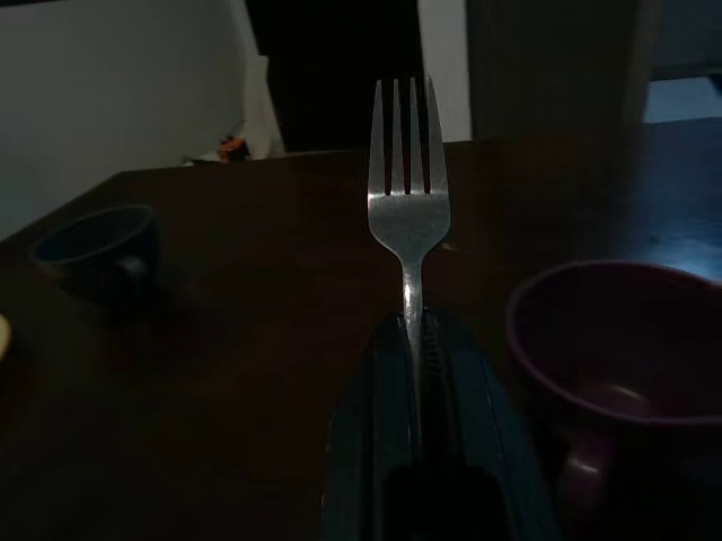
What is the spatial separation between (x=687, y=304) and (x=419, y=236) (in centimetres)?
15.8

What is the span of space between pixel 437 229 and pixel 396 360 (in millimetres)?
45

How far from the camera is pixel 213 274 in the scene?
399mm

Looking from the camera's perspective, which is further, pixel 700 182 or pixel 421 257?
pixel 700 182

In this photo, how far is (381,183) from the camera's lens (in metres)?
0.128

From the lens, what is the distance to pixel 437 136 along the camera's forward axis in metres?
0.130

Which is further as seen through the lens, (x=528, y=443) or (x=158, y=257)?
(x=158, y=257)

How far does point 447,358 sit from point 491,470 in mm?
23

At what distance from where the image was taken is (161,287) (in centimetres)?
39.3

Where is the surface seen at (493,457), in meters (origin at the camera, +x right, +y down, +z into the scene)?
(0.019, 0.028, 0.066)

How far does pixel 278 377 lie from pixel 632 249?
271 mm

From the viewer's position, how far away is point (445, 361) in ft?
0.273

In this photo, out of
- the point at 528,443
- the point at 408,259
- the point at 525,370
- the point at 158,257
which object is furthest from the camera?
the point at 158,257

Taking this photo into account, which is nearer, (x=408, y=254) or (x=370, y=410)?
(x=370, y=410)

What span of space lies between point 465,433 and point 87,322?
0.385 m

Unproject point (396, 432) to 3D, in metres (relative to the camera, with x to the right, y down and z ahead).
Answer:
(0.005, 0.025, 0.070)

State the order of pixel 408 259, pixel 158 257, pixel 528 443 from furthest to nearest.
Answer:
pixel 158 257 → pixel 408 259 → pixel 528 443

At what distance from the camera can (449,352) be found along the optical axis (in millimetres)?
85

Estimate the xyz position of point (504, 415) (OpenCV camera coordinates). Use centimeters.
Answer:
(2.3, 2.4, 7.3)

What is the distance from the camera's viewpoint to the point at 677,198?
38.7 cm

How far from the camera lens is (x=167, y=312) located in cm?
36.1

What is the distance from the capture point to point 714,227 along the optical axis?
0.347 meters
